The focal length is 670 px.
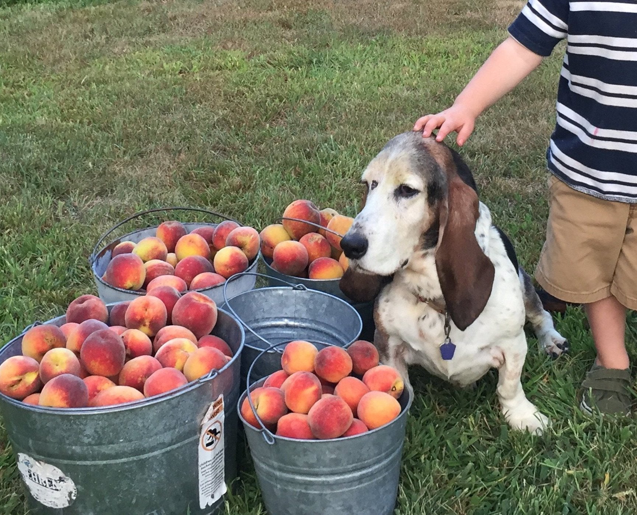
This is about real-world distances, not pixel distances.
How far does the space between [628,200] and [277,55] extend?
5.20 metres

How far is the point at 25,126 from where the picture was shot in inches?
211

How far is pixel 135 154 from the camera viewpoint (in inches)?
193

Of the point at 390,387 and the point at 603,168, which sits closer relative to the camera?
the point at 390,387

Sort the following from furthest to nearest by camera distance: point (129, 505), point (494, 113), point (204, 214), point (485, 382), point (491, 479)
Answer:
point (494, 113), point (204, 214), point (485, 382), point (491, 479), point (129, 505)

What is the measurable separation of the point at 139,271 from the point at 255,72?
179 inches

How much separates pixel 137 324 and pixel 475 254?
1068 mm

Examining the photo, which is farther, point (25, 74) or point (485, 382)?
point (25, 74)

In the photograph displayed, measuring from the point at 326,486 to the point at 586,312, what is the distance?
1462mm

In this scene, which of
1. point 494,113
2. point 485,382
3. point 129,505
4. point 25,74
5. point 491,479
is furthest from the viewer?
point 25,74

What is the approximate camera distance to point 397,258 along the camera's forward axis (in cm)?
209

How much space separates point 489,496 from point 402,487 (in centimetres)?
27

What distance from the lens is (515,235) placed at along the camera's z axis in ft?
11.8

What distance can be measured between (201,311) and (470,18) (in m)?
7.43

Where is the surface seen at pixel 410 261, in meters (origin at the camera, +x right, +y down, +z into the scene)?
(0.30, 0.01, 2.19)

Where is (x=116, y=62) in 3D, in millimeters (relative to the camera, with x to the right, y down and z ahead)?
(-2148, -2075, 7148)

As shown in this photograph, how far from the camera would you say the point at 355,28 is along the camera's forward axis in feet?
26.2

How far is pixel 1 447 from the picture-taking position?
7.39ft

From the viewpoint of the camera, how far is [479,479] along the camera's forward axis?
6.97 feet

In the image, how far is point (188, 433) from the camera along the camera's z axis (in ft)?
5.83

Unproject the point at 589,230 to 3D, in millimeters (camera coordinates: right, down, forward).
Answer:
(996, -100, 2471)

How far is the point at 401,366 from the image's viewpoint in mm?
2443

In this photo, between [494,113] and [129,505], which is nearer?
[129,505]
